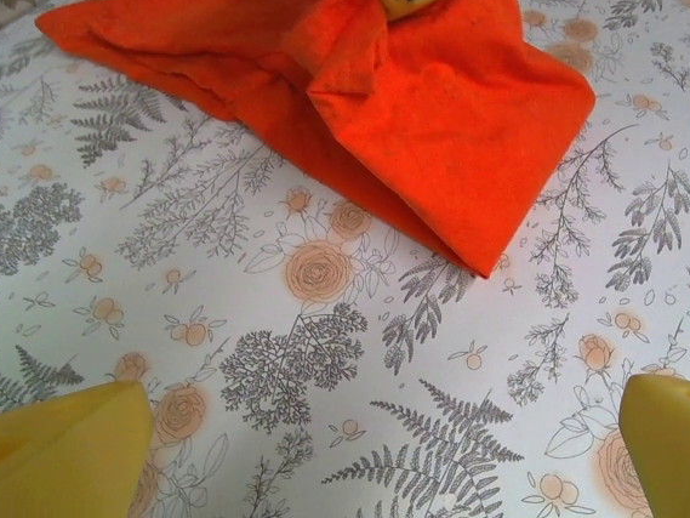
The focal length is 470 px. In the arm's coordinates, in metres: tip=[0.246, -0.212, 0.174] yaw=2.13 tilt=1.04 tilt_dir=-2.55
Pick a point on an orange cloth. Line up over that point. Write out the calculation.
Orange cloth: at (434, 118)
Where the gripper would land: (401, 482)
Offset right in the image ≈ 0.028 m
Offset up in the image ≈ 0.189 m
Image right, in the arm's axes = (cos(yaw), sin(yaw)) = (cos(2.13), sin(2.13)) = (-0.531, 0.848)
Image up, in the arm's axes = (-sin(yaw), cos(yaw)) = (-0.848, -0.531)
Move = offset right × image right + offset up × image up = 0.028 × (-0.531, 0.848) + 0.189 × (-0.848, -0.531) = (-0.175, -0.077) m
Goal = tip + move = (0.246, -0.212) + (-0.175, -0.077) = (0.071, -0.289) m
Length of the move = √((-0.175)² + (-0.077)²) = 0.191 m
Lined up before moving (within 0.02 m)? 0.191 ≥ 0.02, so no
